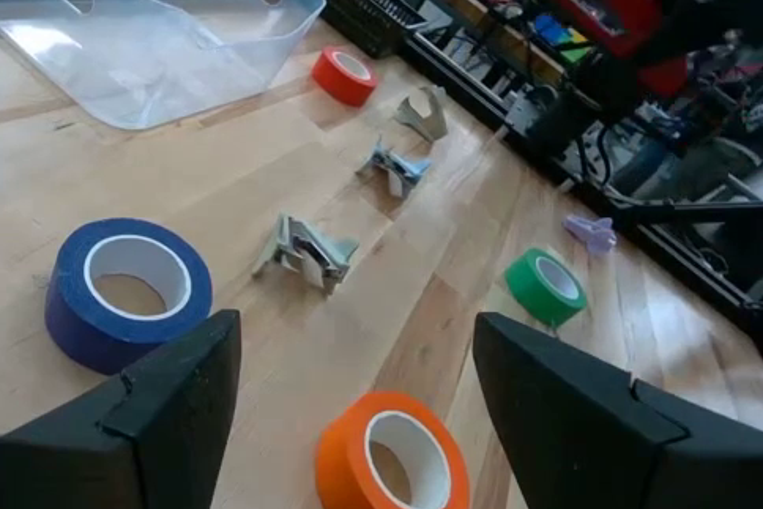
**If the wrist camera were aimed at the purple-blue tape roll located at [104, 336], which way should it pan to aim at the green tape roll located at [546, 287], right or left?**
right

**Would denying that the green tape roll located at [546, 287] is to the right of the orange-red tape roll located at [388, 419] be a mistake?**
yes

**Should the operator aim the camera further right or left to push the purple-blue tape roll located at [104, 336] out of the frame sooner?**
right

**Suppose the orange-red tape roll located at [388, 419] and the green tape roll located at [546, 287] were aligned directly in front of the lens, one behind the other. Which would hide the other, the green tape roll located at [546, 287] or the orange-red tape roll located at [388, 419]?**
the orange-red tape roll

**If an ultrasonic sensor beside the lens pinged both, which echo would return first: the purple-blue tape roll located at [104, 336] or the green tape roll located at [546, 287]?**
the purple-blue tape roll

